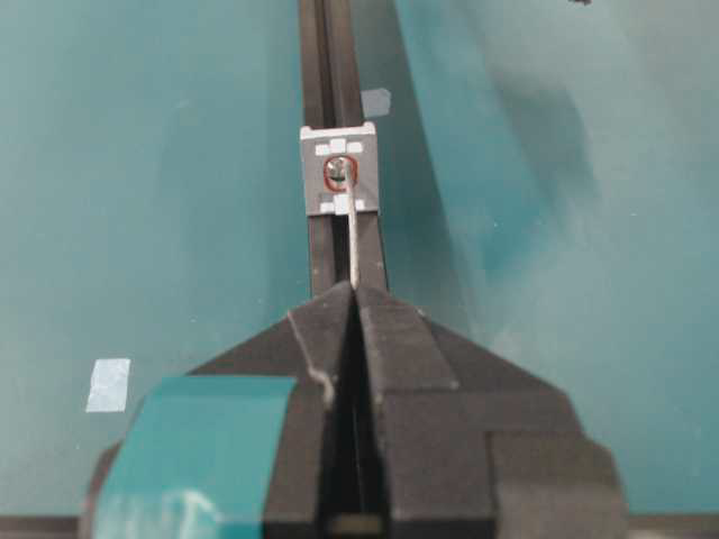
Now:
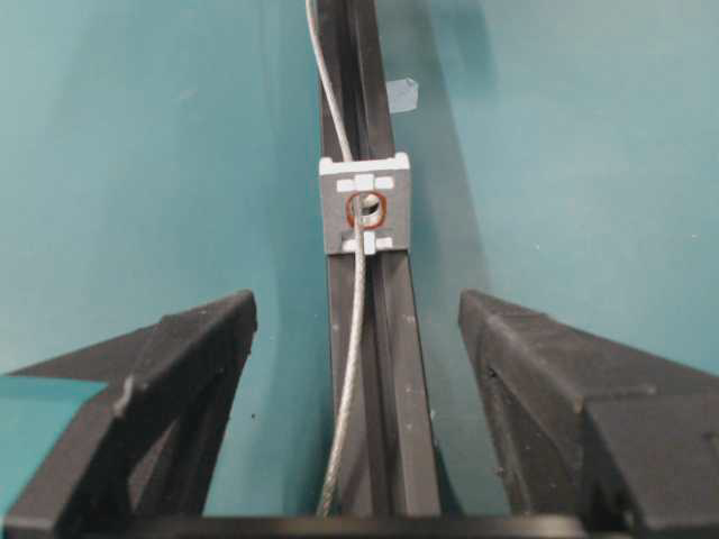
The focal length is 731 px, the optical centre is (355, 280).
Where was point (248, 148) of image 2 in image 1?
[239, 147]
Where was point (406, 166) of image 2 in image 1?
[372, 132]
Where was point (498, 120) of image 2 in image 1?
[462, 123]
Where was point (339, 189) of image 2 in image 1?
[317, 152]
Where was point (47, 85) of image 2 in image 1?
[57, 96]
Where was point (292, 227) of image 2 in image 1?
[278, 211]
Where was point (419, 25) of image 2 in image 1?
[392, 44]
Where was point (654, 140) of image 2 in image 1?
[601, 138]
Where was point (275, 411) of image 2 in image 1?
hidden
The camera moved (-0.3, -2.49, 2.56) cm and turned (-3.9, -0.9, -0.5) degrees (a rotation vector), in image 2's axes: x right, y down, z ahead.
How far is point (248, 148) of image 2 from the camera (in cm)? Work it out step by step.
In image 1: (239, 147)
Lens distortion: small
Corrected for the turn = (239, 147) rotated by (3.9, 0.9, 0.5) degrees = (251, 94)
Disparity in y = 94 - 148 = -54 px
Pixels from centre = 94 - 280 = -186 px
Depth = (focal length * move down - pixels from centre * move ahead) / disparity = (731 * (-2.49) - (-186) * 2.56) / (-54) = (-1820.19 - (-476.16)) / (-54) = -1344.03 / (-54) = 24.9 cm
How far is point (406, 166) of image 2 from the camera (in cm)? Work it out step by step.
In image 1: (372, 132)
Lens distortion: small
Corrected for the turn = (372, 132) rotated by (3.9, 0.9, 0.5) degrees = (385, 80)
Disparity in y = 80 - 166 = -86 px
Pixels from centre = 80 - 280 = -200 px
Depth = (focal length * move down - pixels from centre * move ahead) / disparity = (731 * (-2.49) - (-200) * 2.56) / (-86) = (-1820.19 - (-512)) / (-86) = -1308.19 / (-86) = 15.2 cm
